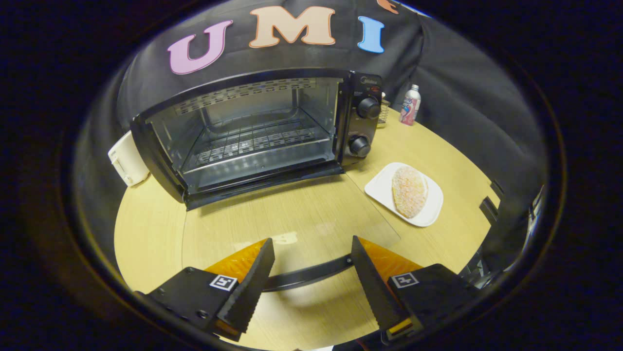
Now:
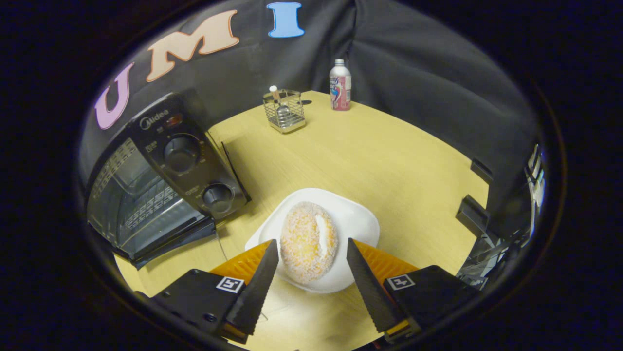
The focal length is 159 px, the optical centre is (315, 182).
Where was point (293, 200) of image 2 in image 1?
[391, 167]
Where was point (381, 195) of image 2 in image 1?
[439, 178]
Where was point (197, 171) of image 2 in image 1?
[364, 122]
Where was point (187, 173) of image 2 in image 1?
[360, 120]
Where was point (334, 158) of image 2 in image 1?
[409, 152]
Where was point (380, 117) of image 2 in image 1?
[433, 135]
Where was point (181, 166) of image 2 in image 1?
[364, 114]
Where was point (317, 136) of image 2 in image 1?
[395, 136]
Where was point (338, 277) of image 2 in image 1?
[424, 214]
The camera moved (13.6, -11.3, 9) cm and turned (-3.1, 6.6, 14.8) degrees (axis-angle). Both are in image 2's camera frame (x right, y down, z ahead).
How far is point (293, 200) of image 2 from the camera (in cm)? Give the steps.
Same point in image 1: (391, 167)
Lens distortion: too large to triangulate
Estimated depth ≈ 21.9 cm
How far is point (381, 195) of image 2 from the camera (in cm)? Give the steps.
Same point in image 1: (439, 178)
Lens distortion: too large to triangulate
Estimated depth ≈ 21.2 cm
